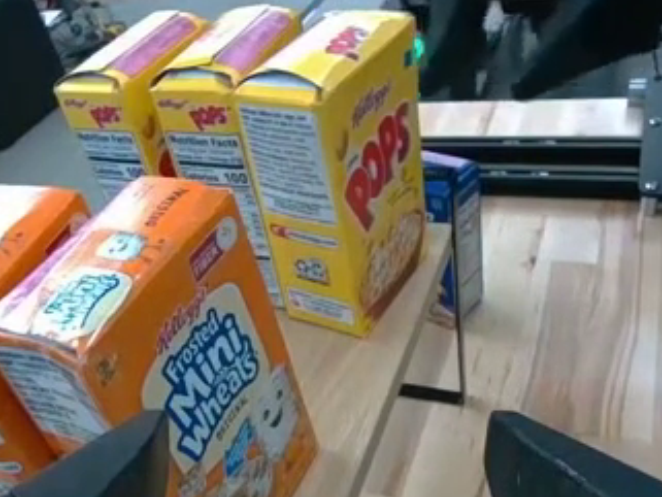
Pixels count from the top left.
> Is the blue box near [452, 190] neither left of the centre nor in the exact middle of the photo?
Yes
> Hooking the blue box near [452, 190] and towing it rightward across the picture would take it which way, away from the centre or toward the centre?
Away from the centre
